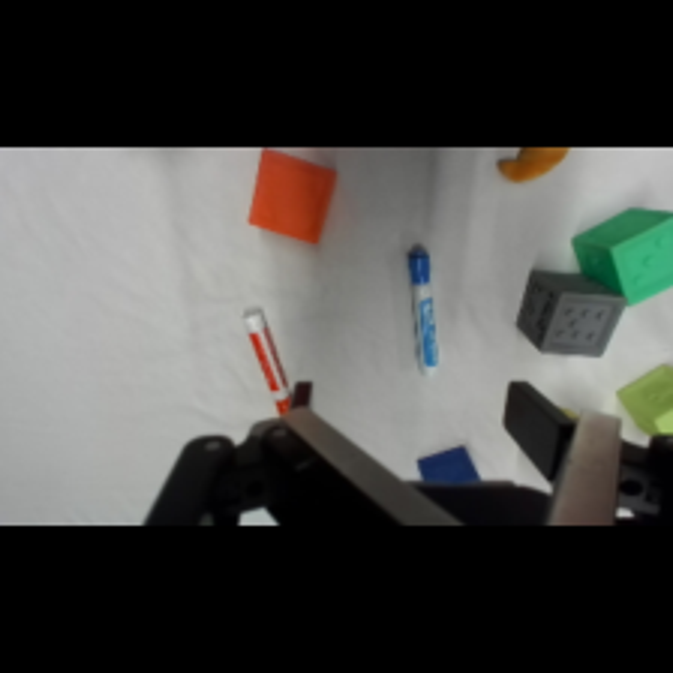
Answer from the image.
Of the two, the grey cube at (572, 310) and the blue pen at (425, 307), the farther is the blue pen.
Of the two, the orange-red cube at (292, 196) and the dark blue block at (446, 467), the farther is the dark blue block.
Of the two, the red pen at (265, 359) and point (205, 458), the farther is the red pen at (265, 359).
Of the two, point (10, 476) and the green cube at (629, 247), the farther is point (10, 476).
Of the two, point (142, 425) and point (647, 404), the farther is point (142, 425).
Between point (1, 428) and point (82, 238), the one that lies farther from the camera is point (1, 428).
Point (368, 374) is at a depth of 37.9 centimetres.
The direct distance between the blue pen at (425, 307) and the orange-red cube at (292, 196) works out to 15.2 centimetres.
